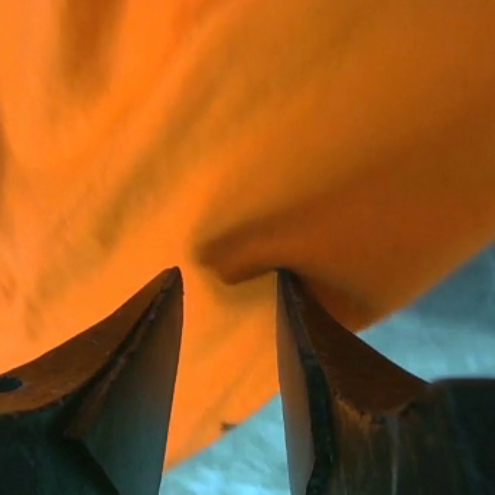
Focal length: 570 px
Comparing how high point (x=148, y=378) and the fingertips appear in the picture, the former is lower.
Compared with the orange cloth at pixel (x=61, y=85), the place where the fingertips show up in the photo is lower.
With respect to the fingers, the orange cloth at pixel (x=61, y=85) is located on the left.
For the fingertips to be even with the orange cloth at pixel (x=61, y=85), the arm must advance 33 mm.
